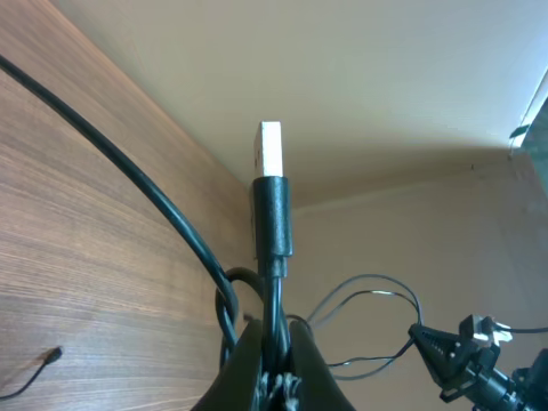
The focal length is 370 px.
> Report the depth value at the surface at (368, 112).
around 80 cm
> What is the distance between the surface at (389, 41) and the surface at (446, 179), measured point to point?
around 59 cm
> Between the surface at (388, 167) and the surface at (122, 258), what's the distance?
around 77 cm
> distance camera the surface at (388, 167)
around 104 cm
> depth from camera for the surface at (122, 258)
around 52 cm
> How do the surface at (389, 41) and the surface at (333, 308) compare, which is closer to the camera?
the surface at (389, 41)
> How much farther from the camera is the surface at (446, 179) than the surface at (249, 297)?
around 18 cm
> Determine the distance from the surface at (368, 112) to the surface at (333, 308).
around 56 cm
